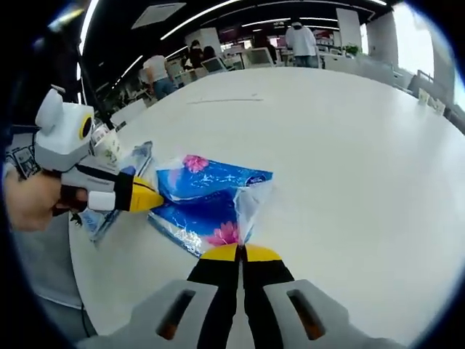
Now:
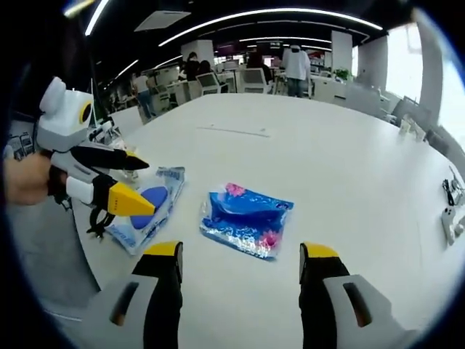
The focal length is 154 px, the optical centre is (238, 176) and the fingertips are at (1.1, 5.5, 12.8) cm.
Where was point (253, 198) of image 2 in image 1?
[213, 174]
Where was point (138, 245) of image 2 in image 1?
[97, 230]
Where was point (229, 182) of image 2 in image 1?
[188, 154]
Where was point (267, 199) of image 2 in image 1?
[237, 171]
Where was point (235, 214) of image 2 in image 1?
[180, 201]
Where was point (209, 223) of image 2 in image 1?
[157, 208]
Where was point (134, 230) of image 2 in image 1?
[100, 215]
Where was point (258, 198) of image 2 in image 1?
[222, 171]
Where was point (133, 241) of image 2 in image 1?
[95, 226]
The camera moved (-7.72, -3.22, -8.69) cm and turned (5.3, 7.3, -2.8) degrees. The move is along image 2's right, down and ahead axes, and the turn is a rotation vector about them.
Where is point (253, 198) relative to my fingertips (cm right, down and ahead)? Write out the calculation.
Match in image 1: (213, 174)
Lens distortion: small
Corrected for the turn = (213, 174) rotated by (-5.3, -7.3, 2.8) degrees = (192, 187)
Disparity in x = 192 - 253 = -61 px
Pixels from centre = 192 - 238 = -46 px
Depth = (focal length · move right - pixels from centre · move ahead) / disparity = (154 · (-7.72) - (-46) · (-8.69)) / (-61) = (-1188.88 - 399.74) / (-61) = -1588.62 / (-61) = 26.0 cm
Right of the camera = (x - centre x) · depth / focal length = (253 - 238) · 26.0 / 154 = 2.5 cm
Down from the camera = (y - centre y) · depth / focal length = (198 - 176) · 26.0 / 154 = 3.7 cm
Offset = (right, down, depth) - fingertips = (2.5, 3.7, 26.0) - (1.1, 5.5, 12.8) = (1.4, -1.8, 13.2) cm
Would closing now pinch that exact spot? no
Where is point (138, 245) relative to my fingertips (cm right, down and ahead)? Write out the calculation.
Match in image 1: (97, 230)
Lens distortion: too large to triangulate
Estimated depth ≈ 20.8 cm
Right of the camera ≈ -17.7 cm
Down from the camera ≈ 12.2 cm
Offset = (right, down, depth) - fingertips = (-17.7, 12.2, 20.8) - (1.1, 5.5, 12.8) = (-18.8, 6.7, 8.0) cm
Would closing now pinch that exact spot? no
